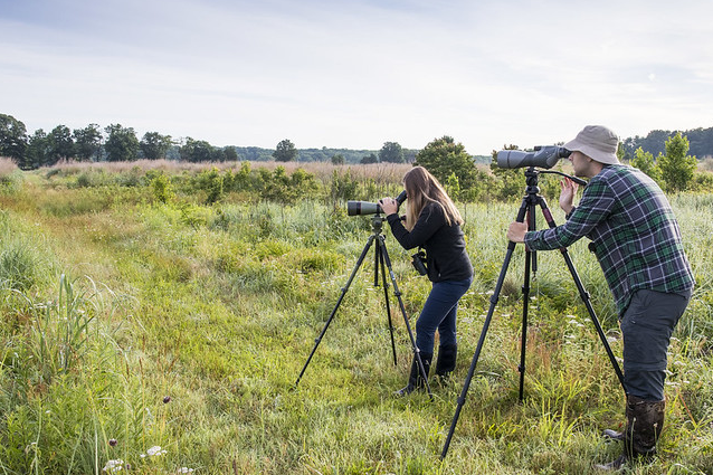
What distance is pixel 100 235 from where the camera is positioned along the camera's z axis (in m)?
10.6

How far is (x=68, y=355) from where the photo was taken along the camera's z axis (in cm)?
338

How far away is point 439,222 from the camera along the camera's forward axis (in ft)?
11.8

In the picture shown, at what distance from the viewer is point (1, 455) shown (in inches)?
105

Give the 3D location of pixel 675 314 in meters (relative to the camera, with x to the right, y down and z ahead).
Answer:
(1.83, 0.45, 2.62)

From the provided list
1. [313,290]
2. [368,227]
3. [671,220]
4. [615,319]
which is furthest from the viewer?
[368,227]

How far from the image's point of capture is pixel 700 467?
2689 millimetres

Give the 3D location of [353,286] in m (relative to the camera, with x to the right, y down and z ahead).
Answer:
(-0.04, 0.70, 6.37)

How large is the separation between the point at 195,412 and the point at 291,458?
100cm

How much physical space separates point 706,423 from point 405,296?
11.4 ft

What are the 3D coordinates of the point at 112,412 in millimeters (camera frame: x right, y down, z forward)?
(-1604, 1153, 2922)

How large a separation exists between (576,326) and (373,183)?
12.1 metres

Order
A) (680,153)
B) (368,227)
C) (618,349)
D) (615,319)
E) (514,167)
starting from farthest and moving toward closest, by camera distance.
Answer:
1. (680,153)
2. (368,227)
3. (615,319)
4. (618,349)
5. (514,167)

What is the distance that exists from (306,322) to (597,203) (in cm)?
378

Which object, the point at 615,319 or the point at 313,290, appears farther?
the point at 313,290

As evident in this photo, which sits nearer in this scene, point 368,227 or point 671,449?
point 671,449

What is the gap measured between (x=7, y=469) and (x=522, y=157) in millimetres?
3698

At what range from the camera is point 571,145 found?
289 centimetres

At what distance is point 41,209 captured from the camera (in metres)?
14.7

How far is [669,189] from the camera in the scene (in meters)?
16.6

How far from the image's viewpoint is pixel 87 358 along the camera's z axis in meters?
3.45

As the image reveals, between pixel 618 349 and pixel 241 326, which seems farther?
pixel 241 326

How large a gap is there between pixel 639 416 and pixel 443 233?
1811 mm
